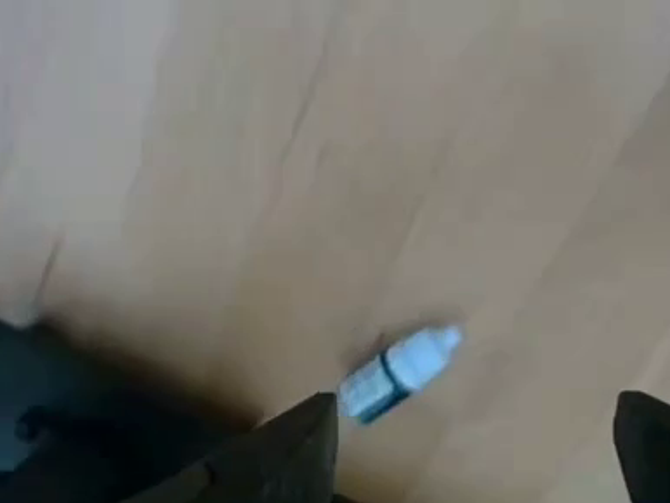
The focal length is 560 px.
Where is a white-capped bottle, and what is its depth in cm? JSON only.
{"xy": [412, 361], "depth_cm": 18.5}
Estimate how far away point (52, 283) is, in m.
0.201
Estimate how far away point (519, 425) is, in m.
0.208
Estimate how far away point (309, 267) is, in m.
0.190
